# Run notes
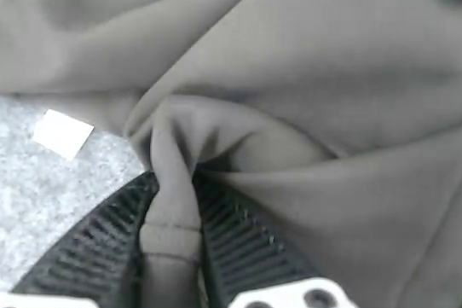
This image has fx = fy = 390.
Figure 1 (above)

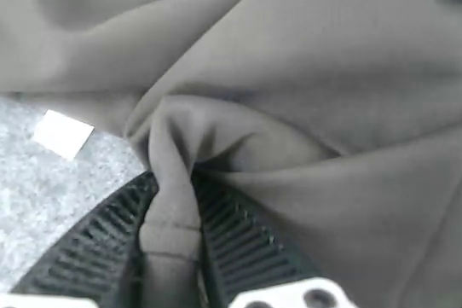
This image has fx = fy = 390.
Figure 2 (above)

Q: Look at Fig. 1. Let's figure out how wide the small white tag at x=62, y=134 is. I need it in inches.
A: 0.6in.
